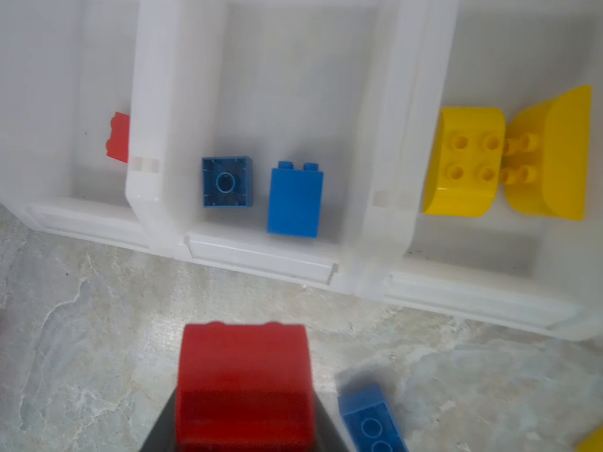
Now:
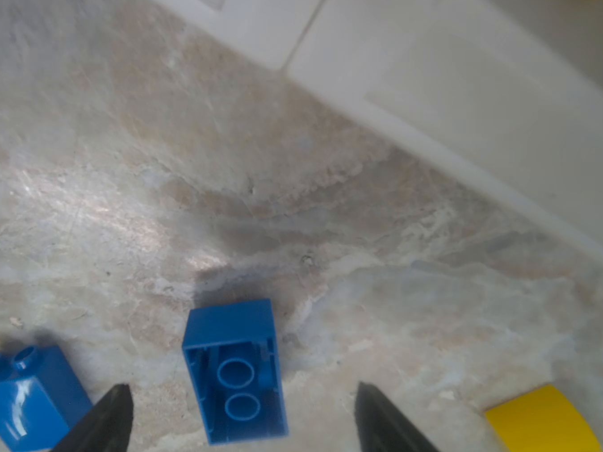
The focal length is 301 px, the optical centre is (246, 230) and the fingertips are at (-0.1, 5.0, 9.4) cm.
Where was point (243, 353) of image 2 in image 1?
[372, 414]
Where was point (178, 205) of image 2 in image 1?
[319, 342]
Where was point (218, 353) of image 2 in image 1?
[359, 416]
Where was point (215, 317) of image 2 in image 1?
[352, 398]
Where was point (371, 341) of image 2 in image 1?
[453, 401]
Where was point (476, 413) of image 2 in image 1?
[568, 450]
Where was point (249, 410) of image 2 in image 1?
out of view
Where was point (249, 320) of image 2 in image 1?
[370, 397]
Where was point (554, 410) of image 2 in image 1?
out of view
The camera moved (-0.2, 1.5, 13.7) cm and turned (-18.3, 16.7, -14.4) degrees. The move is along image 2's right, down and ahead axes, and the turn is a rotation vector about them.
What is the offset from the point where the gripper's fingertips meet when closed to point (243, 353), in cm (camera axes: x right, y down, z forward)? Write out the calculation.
Same point in image 1: (372, 414)
Lens distortion: small, but non-square pixels can throw off triangulation
Estimated depth ≈ 10.4 cm
Right of the camera ≈ -0.1 cm
Down from the camera ≈ 4.0 cm
Offset = (right, down, depth) - fingertips = (-0.1, 4.0, 10.4) - (-0.1, 5.0, 9.4) = (0.0, -1.0, 1.0) cm
Between the fingers? maybe
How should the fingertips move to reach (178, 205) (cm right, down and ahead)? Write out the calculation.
Same point in image 1: (319, 342)
Lens distortion: small, but non-square pixels can throw off triangulation
Estimated depth ≈ 10.6 cm
Right of the camera = (x - centre x) * depth / focal length = (178 - 246) * 10.6 / 301 = -2.4 cm
Down from the camera = (y - centre y) * depth / focal length = (205 - 230) * 10.6 / 301 = -0.9 cm
Offset = (right, down, depth) - fingertips = (-2.4, -0.9, 10.6) - (-0.1, 5.0, 9.4) = (-2.3, -5.9, 1.2) cm
Between the fingers? no
